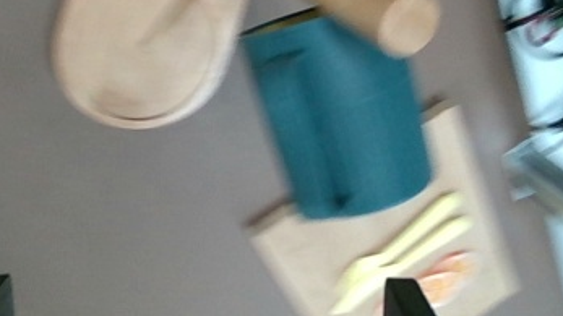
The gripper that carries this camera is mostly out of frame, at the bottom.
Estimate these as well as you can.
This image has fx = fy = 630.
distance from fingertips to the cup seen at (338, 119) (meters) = 0.133
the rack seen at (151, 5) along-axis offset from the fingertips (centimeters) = 32.7
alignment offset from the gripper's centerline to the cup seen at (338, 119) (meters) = right 0.055, then up 0.033
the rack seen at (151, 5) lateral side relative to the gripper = left
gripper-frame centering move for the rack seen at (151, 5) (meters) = left 0.056, then up 0.088
